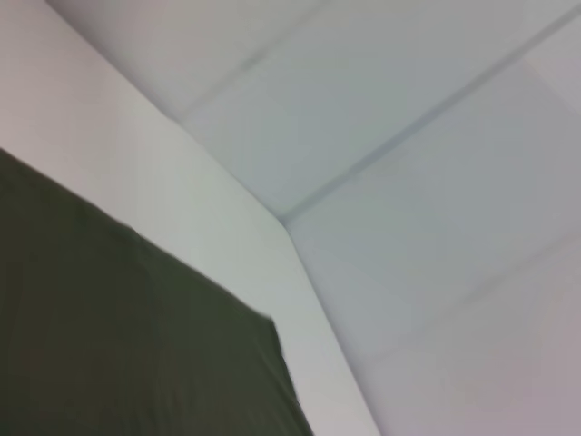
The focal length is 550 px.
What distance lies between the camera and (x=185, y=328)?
53.8 centimetres

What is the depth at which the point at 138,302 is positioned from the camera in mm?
491

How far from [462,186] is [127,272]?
69.7 centimetres

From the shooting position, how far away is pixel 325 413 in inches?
29.36

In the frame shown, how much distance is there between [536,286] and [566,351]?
0.108 meters

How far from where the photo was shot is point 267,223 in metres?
1.093

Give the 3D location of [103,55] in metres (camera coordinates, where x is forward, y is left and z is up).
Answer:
(0.830, 0.269, 0.246)

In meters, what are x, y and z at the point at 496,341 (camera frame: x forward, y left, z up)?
(0.878, -0.333, -0.189)

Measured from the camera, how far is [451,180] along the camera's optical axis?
1.027 metres

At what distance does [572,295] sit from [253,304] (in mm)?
489

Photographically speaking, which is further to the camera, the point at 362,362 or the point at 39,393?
the point at 362,362

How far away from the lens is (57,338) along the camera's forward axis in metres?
0.373

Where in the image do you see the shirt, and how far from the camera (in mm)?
(119, 346), 427 mm

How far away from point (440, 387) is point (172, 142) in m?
0.577

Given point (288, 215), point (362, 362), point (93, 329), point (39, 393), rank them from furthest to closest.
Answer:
1. point (288, 215)
2. point (362, 362)
3. point (93, 329)
4. point (39, 393)

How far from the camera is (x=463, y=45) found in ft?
3.429

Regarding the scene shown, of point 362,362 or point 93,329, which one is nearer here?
point 93,329

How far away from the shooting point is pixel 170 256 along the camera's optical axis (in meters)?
0.607
